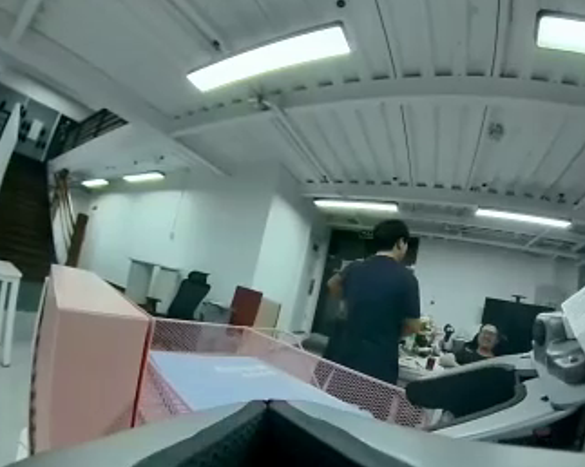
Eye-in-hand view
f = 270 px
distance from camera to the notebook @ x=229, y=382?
27.7 centimeters
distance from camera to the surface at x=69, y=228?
399.2 centimeters
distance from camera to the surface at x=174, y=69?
230.9 centimeters
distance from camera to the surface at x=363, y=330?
154.4 centimeters
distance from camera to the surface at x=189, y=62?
220.4 centimeters
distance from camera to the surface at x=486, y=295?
422.2 centimeters
